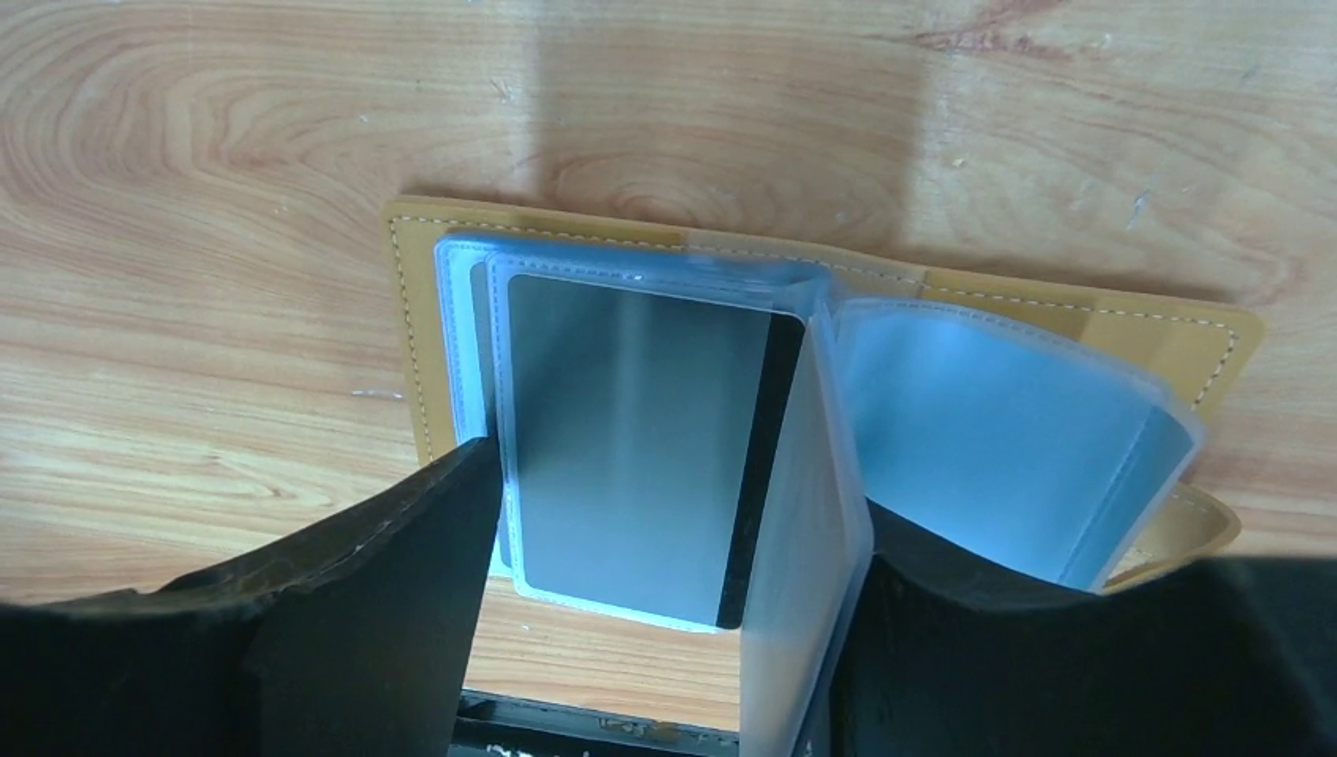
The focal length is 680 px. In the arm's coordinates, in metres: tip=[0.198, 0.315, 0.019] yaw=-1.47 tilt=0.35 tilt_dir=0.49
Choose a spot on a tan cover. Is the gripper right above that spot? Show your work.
Tan cover: at (1191, 339)
Going straight down, the gripper lands at: (634, 456)
Error right in the image ≈ 0.105 m
Error up in the image ≈ 0.033 m
Image right, in the arm's axes = (cos(yaw), sin(yaw)) = (cos(-1.47), sin(-1.47)) = (0.101, -0.995)
Image up, in the arm's axes = (-sin(yaw), cos(yaw)) = (0.995, 0.101)
Move = error right × image right + error up × image up = 0.105 × (0.101, -0.995) + 0.033 × (0.995, 0.101) = (0.043, -0.101) m
Target = tip + move = (0.198, 0.315) + (0.043, -0.101) = (0.241, 0.214) m
Distance to move = √(0.043² + (-0.101)²) = 0.110 m
Lined up (within 0.02 m)? 0.110 ≥ 0.02, so no
